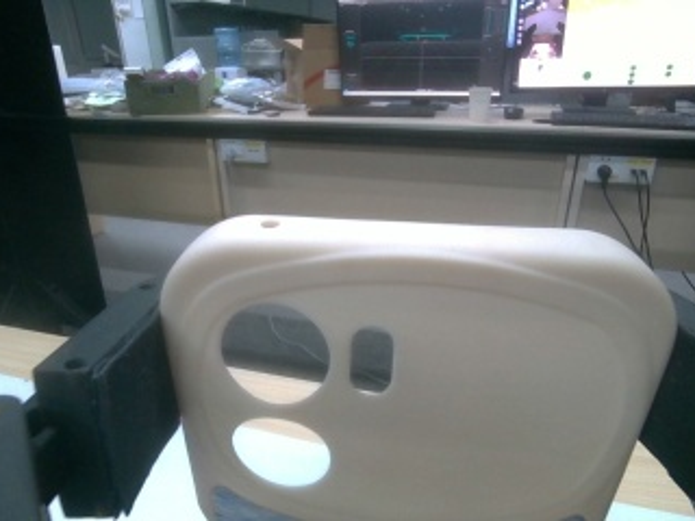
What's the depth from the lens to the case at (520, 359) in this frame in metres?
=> 0.07 metres
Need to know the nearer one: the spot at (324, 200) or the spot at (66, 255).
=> The spot at (66, 255)
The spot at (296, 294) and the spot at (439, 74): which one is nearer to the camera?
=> The spot at (296, 294)
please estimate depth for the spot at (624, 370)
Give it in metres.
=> 0.07 metres
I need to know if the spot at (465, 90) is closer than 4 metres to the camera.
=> Yes
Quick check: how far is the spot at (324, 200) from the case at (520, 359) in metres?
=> 1.61 metres
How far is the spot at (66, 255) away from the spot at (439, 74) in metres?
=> 1.39 metres
